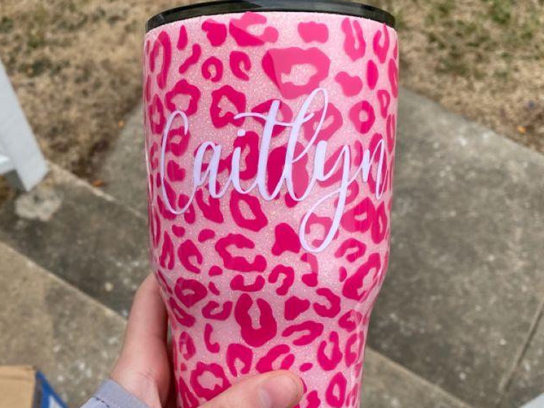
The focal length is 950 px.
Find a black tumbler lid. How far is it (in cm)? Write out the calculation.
Location: (272, 3)
Opposite edges: (147, 21), (390, 15)
Size in the image = √((390 − 147)² + (21 − 15)²) = 243 px
Real size ≈ 9.6 cm
Depth = focal length × real size / size in the image = 950 × 9.6 / 243 = 37.5 cm
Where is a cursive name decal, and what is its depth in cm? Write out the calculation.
Location: (287, 175)
Opposite edges: (161, 156), (384, 175)
Size in the image = √((384 − 161)² + (175 − 156)²) = 224 px
Real size ≈ 9.0 cm
Depth = focal length × real size / size in the image = 950 × 9.0 / 224 = 38.2 cm
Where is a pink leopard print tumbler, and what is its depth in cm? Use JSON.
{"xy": [273, 228], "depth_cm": 38.6}
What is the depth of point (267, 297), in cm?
39.8
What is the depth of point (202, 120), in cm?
38.2
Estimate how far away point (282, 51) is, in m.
0.369
